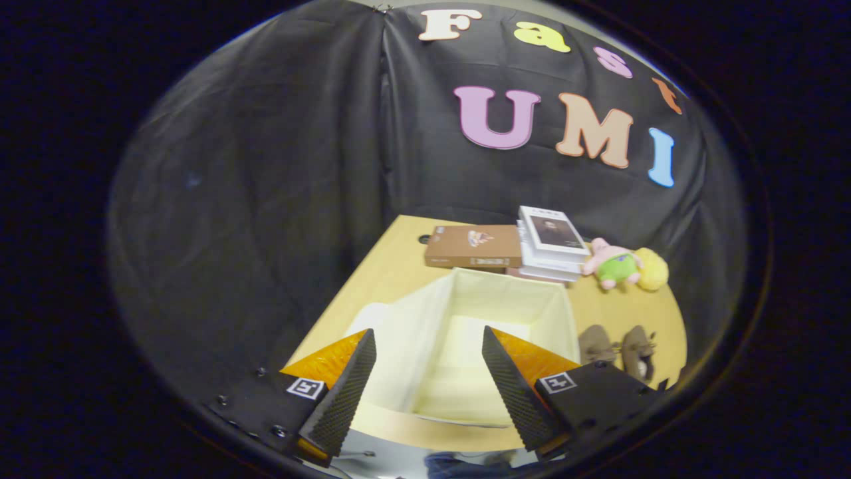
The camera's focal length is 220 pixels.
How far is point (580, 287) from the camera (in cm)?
52.1
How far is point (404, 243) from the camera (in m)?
0.74
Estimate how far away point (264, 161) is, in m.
0.39
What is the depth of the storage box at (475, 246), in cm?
63.4
